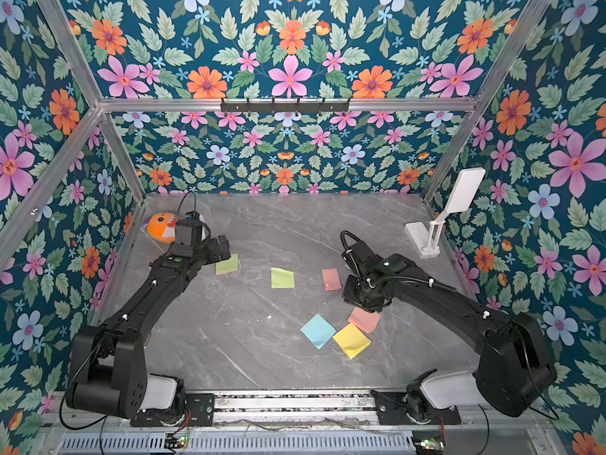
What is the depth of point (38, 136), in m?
0.739
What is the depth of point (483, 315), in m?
0.469
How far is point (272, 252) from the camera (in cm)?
105.7
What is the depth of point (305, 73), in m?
0.889
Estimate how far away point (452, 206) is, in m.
0.864
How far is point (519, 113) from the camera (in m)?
0.816
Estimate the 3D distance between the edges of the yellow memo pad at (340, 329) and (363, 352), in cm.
8.3
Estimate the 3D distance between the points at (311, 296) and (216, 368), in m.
0.349
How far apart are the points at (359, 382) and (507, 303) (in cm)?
49.6
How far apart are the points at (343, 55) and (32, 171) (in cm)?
86.1
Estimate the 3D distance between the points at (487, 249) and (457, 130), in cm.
41.1
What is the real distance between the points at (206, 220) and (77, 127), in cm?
50.3
